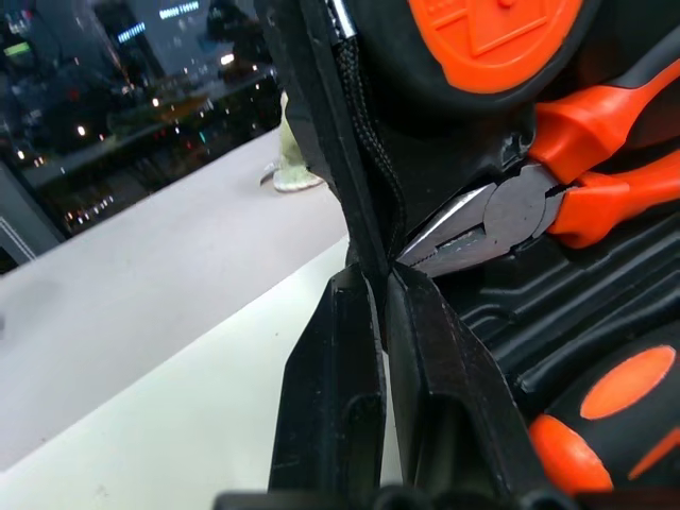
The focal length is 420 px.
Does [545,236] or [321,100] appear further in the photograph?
[545,236]

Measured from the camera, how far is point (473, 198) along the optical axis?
4.37 inches

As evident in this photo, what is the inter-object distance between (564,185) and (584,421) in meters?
0.06

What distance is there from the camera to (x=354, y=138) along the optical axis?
0.252ft

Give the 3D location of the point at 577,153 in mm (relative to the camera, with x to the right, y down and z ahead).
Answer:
(62, -27, 109)

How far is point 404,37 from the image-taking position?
0.07 meters

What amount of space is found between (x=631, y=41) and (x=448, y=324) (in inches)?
3.49

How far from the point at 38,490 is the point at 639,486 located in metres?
0.21

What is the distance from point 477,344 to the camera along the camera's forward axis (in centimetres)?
7.0

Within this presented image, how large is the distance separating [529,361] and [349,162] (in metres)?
0.08

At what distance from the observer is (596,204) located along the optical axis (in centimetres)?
12.0

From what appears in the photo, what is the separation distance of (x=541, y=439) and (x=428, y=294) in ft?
0.16

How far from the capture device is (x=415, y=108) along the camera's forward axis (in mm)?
79

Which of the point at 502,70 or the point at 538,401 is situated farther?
the point at 538,401

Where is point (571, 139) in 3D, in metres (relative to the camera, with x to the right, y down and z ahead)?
(0.059, -0.030, 0.106)

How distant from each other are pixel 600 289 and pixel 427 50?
9.4cm

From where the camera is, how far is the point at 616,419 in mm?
93

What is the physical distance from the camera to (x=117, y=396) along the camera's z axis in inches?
8.29

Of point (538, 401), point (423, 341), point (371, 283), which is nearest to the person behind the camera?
point (423, 341)

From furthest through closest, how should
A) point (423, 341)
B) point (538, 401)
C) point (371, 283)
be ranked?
point (538, 401) → point (371, 283) → point (423, 341)

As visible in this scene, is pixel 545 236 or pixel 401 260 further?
pixel 545 236

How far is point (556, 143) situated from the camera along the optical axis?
10.9 cm

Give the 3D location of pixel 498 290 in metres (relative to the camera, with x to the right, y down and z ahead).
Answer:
(0.049, 0.010, 0.129)
